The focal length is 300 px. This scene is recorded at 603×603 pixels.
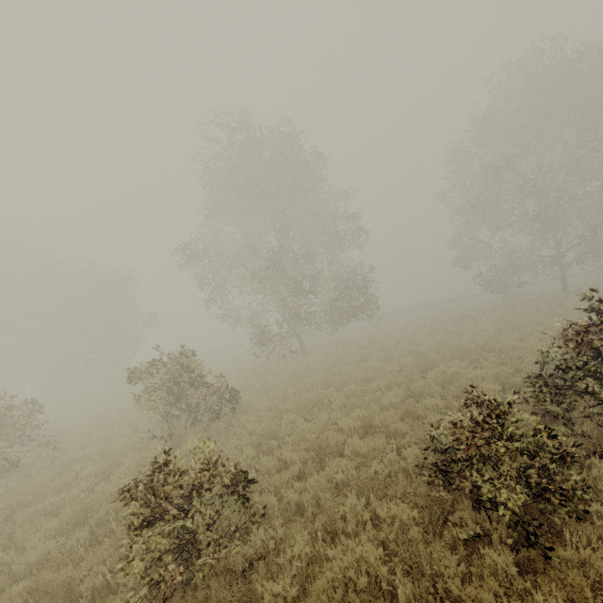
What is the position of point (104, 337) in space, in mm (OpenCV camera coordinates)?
(-18689, 3435, 28547)

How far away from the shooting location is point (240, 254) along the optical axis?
930 inches

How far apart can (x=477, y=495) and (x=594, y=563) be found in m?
1.76

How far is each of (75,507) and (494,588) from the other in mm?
8144

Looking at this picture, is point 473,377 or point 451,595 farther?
point 473,377

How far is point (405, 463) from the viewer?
22.7ft

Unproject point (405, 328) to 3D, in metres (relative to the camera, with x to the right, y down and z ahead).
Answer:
(8.76, 2.26, 25.36)

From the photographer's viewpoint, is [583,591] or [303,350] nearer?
[583,591]

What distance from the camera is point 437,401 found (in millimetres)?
8828

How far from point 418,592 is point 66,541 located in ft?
23.2

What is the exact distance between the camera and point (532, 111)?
66.6 feet

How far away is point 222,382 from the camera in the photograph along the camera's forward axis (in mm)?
11773

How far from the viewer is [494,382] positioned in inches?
358

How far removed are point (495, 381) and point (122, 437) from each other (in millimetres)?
14840

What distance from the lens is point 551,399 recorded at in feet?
20.7

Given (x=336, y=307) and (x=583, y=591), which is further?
(x=336, y=307)

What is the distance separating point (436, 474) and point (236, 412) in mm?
9531

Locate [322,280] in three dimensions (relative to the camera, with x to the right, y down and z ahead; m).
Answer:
(1.44, -1.44, 20.42)

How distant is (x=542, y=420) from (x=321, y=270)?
16012 mm

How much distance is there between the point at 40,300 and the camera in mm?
28906

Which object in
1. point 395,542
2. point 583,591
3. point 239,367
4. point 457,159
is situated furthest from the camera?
point 457,159

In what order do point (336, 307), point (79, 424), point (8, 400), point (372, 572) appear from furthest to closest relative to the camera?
point (336, 307)
point (79, 424)
point (8, 400)
point (372, 572)

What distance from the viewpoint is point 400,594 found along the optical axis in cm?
365
